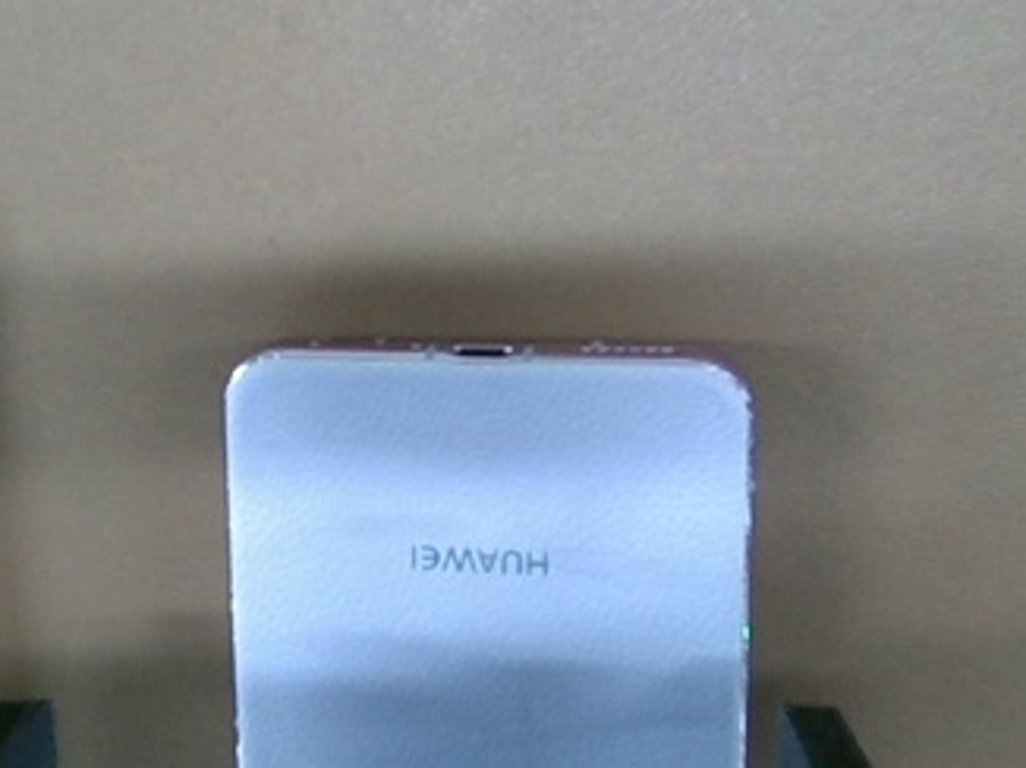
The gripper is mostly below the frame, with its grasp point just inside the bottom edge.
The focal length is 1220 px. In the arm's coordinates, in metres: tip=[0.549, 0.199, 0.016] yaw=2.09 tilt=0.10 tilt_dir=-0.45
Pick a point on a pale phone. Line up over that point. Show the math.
Pale phone: at (495, 533)
Spot straight below the gripper: (427, 698)
Offset right in the picture ≈ 0.010 m
Offset up in the picture ≈ 0.024 m
Picture right, in the arm's axes = (cos(yaw), sin(yaw)) = (cos(2.09), sin(2.09)) = (-0.496, 0.868)
Picture up, in the arm's axes = (-sin(yaw), cos(yaw)) = (-0.868, -0.496)
Move = offset right × picture right + offset up × picture up = 0.010 × (-0.496, 0.868) + 0.024 × (-0.868, -0.496) = (-0.026, -0.003) m
Goal = tip + move = (0.549, 0.199) + (-0.026, -0.003) = (0.523, 0.196) m
Distance to move = √((-0.026)² + (-0.003)²) = 0.026 m
Already lined up (within 0.02 m)? 0.026 ≥ 0.02, so no
